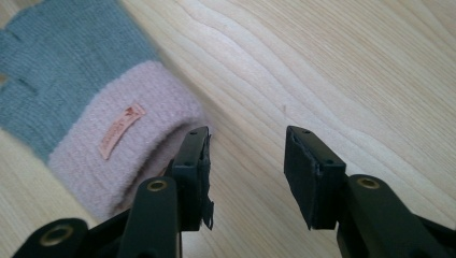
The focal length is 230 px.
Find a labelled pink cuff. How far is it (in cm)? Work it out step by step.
Position in the image: (101, 180)
Edges: (72, 192), (179, 81)
Size in pixels = sqrt((179 - 72)**2 + (192 - 81)**2) = 154 px
True size ~ 7.9 cm
Depth = focal length * true size / size in pixels = 230 * 7.9 / 154 = 11.8 cm
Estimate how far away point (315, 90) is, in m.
0.16
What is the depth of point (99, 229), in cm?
6.1
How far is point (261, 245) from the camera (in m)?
0.14
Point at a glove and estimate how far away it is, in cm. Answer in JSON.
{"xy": [100, 110], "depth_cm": 12.5}
